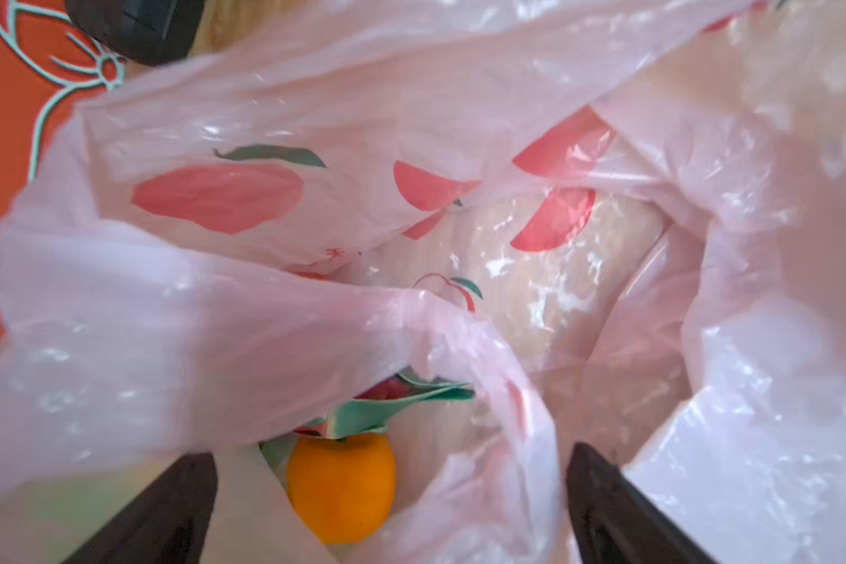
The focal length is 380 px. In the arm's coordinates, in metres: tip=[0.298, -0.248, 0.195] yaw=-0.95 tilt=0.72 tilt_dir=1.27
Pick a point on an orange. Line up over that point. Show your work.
Orange: at (341, 493)
Where the gripper would land: (511, 351)
Gap right in the image ≈ -0.093 m
Gap up in the image ≈ -0.079 m
Image right, in the arm's axes = (cos(yaw), sin(yaw)) = (cos(-0.95), sin(-0.95)) = (0.582, -0.813)
Image up, in the arm's axes = (-sin(yaw), cos(yaw)) = (0.813, 0.582)
Move = gap right · image right + gap up · image up = -0.093 · (0.582, -0.813) + (-0.079) · (0.813, 0.582) = (-0.118, 0.030) m
Target = tip + move = (0.298, -0.248) + (-0.118, 0.030) = (0.180, -0.218) m
Length of the move = √((-0.118)² + 0.030²) = 0.122 m
Lined up already (within 0.02 m)? 0.122 ≥ 0.02, so no
